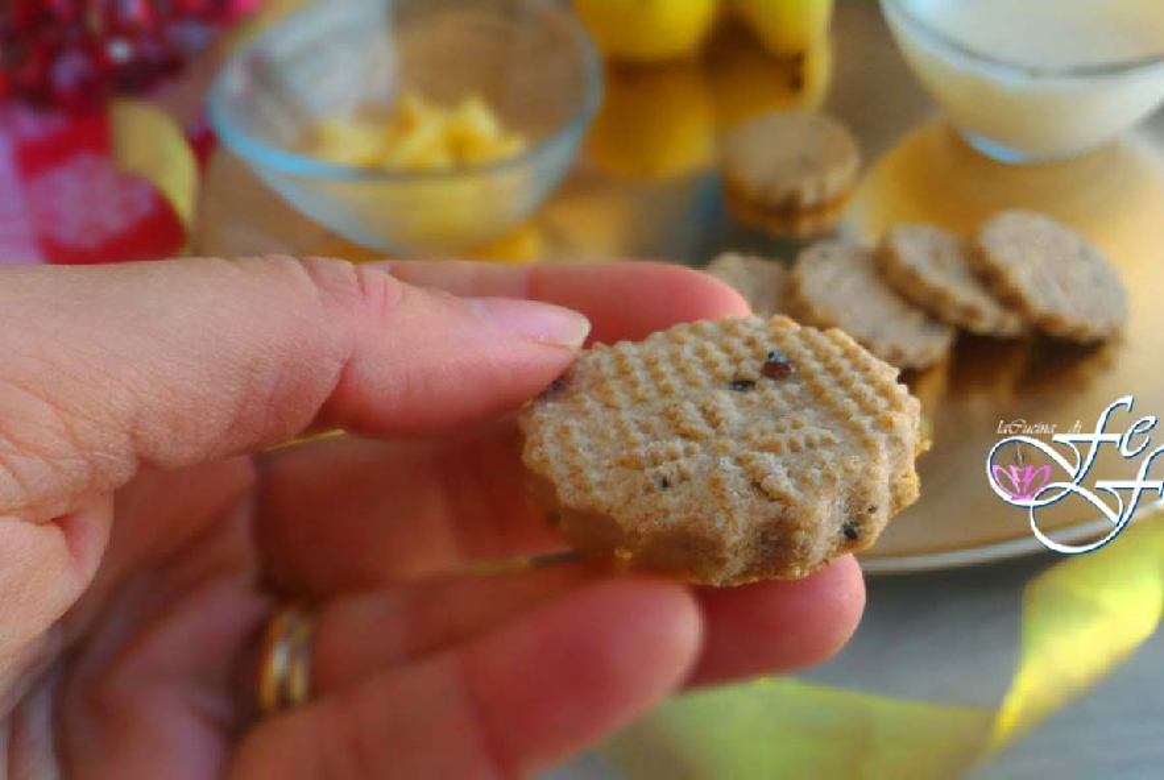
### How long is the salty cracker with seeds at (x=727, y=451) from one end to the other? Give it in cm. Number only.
4.8

